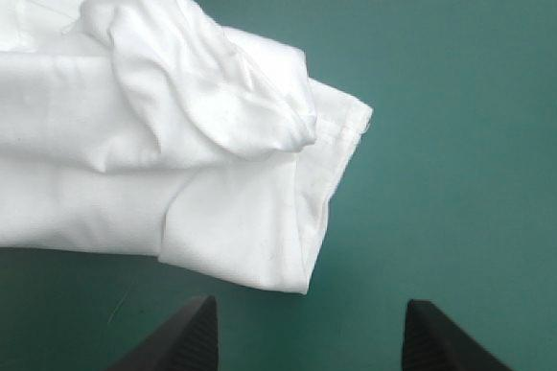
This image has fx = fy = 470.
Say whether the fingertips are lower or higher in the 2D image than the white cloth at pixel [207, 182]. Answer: lower
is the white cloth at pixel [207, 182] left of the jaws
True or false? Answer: true
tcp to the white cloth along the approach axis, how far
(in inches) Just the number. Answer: 5.2
